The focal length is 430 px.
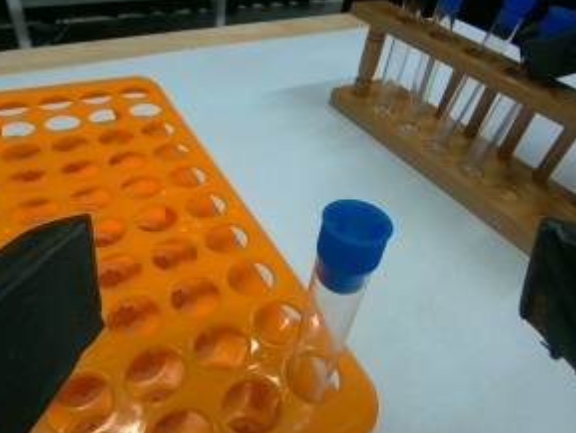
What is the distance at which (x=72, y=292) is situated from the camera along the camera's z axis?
75 mm

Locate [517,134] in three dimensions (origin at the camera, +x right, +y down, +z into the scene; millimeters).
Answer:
(161, -58, 312)

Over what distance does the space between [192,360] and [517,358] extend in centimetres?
16.5

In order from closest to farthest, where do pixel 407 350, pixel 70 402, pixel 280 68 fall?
pixel 70 402 → pixel 407 350 → pixel 280 68

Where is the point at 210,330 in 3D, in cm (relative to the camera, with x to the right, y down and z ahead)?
(-2.7, 3.9, 14.8)

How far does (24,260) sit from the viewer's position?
0.212 ft

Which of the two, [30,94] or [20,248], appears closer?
[20,248]

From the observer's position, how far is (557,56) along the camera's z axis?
23.7 cm

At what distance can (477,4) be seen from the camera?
3.672ft

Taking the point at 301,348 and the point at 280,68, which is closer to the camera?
the point at 301,348

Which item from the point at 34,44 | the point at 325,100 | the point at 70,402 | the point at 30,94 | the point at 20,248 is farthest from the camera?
the point at 34,44

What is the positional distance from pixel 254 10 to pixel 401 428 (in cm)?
252.2

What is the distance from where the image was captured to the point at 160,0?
2066mm

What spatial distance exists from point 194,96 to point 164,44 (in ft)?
0.532

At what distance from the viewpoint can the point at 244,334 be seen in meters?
0.148

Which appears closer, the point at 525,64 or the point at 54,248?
the point at 54,248

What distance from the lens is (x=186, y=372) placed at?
13.5cm

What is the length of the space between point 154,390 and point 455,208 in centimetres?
23.5

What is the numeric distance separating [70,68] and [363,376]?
0.361 m

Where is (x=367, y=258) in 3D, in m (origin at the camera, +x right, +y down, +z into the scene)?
(0.018, 0.009, 0.099)

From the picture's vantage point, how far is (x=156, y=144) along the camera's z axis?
8.76 inches

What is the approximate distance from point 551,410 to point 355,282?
15.5 cm

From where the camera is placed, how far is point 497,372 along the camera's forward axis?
20.8 cm
